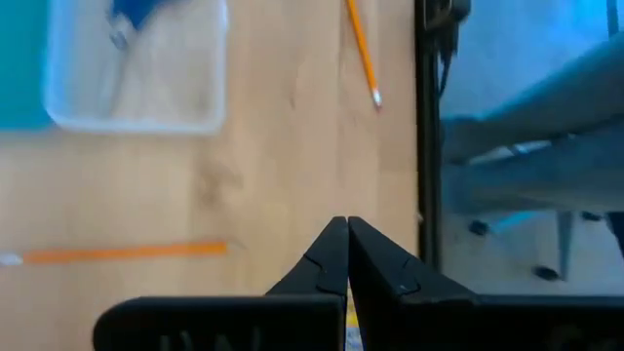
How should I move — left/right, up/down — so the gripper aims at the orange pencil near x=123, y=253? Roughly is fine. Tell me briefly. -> Translate 18 cm left and 10 cm down.
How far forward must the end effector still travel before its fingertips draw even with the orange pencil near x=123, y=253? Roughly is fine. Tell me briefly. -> 14 cm ahead.
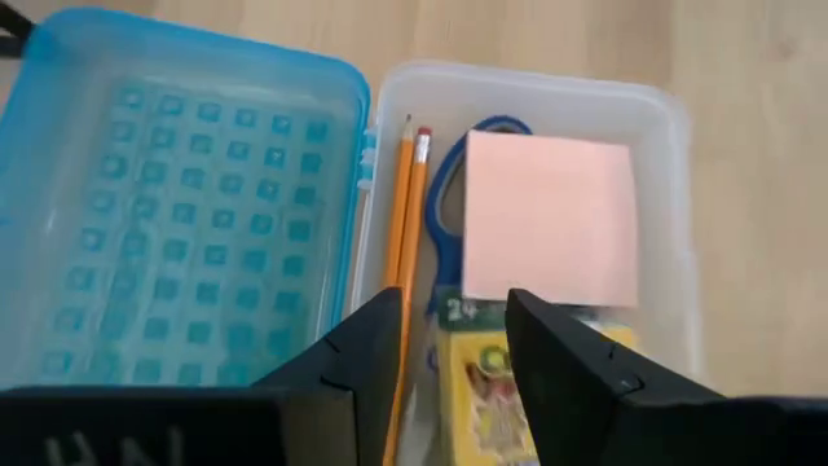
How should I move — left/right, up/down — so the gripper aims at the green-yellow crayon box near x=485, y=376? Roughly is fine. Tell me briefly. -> Translate 1 cm right and 4 cm down.
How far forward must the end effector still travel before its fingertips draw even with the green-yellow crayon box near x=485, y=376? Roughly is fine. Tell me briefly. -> 3 cm ahead.
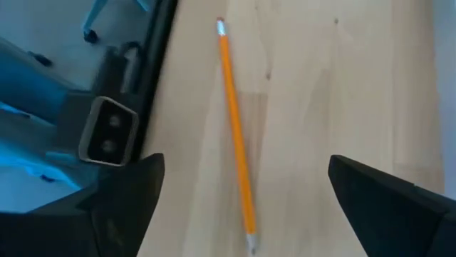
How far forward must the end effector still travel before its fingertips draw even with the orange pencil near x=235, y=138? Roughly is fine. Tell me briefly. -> 7 cm ahead.
